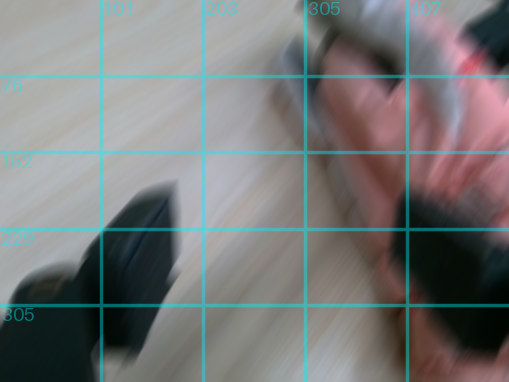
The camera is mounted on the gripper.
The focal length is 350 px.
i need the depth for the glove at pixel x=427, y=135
Somewhere near 136mm.

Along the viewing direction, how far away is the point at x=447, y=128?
It's 129mm away.

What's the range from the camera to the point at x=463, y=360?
The depth is 126mm.

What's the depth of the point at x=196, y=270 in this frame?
About 169mm.

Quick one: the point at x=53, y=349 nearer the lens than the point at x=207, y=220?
yes

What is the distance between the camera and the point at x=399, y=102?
143mm or so.

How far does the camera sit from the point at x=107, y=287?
The camera is 69mm from the point at x=107, y=287.

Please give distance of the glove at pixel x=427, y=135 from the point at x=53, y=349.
I'd say 138mm.

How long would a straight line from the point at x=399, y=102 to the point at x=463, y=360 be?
About 102mm.

